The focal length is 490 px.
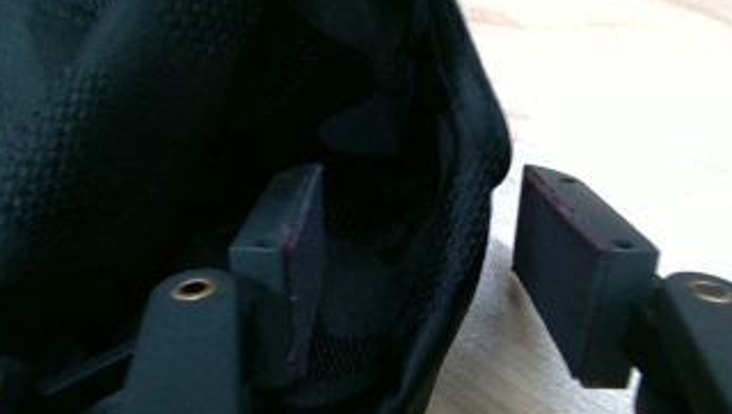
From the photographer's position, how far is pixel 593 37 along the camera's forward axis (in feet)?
0.451

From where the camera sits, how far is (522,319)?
0.109m

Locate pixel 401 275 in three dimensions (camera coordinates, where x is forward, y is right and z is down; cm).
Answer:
(9.2, 0.7, 1.3)

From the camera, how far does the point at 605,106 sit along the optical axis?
0.128 metres

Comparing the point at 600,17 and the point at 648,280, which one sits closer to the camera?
the point at 648,280

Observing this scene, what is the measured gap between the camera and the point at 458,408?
0.103 m

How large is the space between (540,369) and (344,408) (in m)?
0.047

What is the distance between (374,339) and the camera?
0.284 feet

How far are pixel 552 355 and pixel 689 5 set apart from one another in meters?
0.111

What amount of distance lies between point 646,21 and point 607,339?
4.28 inches

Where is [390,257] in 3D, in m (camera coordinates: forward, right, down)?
(0.094, 0.005, 0.009)

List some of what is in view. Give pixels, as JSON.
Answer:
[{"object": "cap", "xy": [126, 120]}]

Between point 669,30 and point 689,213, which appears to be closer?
point 689,213

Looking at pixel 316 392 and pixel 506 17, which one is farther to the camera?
pixel 506 17

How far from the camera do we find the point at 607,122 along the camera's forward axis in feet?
0.414

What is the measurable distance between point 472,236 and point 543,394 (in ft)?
0.141

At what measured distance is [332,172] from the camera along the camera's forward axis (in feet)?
0.316

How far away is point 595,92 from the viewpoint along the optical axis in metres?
0.130
